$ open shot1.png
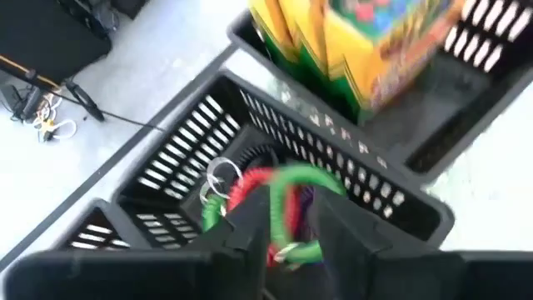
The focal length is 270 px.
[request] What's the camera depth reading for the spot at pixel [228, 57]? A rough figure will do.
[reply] Approximately 159 cm.
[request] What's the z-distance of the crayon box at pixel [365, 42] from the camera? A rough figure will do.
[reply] Somewhere near 11 cm.
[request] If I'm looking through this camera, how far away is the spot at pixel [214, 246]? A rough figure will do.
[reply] It's roughly 6 cm from the lens.
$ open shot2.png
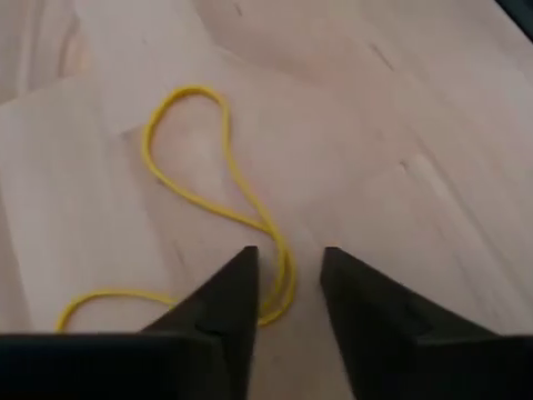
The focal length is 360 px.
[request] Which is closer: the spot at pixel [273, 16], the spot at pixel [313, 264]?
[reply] The spot at pixel [313, 264], it seems.
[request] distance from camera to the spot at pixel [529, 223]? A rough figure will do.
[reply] 10 cm, roughly.
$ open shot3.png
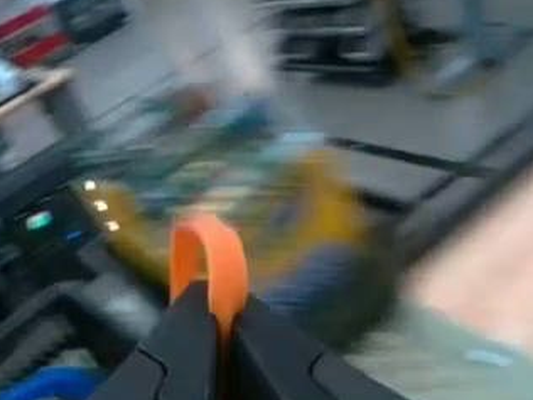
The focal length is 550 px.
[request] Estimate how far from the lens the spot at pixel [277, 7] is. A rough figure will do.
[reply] Somewhere near 348 cm.
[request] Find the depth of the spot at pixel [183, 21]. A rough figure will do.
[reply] I'd say 472 cm.
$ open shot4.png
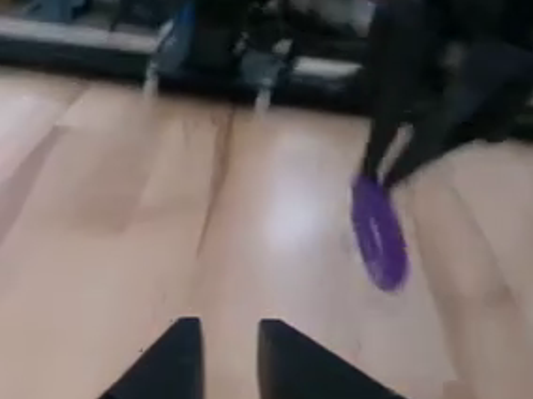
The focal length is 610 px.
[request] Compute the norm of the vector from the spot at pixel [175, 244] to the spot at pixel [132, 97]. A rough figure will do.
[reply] Somewhere around 26 cm.
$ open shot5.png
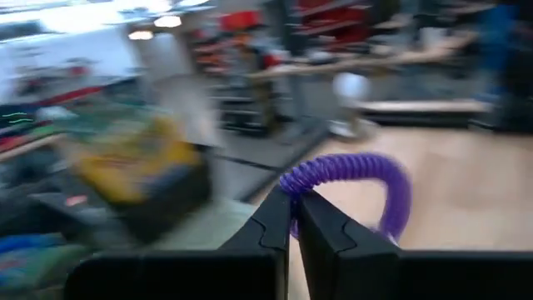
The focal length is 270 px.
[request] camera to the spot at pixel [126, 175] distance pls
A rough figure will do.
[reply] 21 cm or so.
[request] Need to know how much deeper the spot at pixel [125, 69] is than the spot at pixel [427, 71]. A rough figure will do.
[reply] Estimated 231 cm.
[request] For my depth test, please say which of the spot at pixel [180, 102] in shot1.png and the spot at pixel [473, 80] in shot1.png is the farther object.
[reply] The spot at pixel [180, 102] in shot1.png.
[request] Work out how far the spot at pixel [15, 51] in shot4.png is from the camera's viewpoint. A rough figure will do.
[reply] 60 cm from the camera.
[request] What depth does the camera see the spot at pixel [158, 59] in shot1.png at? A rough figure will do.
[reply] 177 cm or so.
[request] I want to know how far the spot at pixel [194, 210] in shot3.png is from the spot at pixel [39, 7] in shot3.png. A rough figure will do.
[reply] 460 cm or so.
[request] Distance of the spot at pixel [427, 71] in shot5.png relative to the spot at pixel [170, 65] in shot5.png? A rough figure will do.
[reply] About 406 cm.
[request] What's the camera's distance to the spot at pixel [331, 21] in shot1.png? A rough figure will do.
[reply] Approximately 12 cm.
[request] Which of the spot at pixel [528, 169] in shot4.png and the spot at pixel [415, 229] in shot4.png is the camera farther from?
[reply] The more distant is the spot at pixel [528, 169] in shot4.png.
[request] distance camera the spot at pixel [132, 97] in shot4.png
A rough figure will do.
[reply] Its depth is about 57 cm.
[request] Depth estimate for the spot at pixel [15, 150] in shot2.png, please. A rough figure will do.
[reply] 12 cm from the camera.
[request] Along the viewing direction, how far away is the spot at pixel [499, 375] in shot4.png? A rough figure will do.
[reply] Close to 30 cm.
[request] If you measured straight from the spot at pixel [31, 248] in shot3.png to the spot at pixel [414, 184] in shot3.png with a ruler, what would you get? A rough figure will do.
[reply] roughly 164 cm
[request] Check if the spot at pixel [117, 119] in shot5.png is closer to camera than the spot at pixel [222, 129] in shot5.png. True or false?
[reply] true
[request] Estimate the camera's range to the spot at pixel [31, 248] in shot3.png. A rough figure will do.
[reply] About 232 cm.
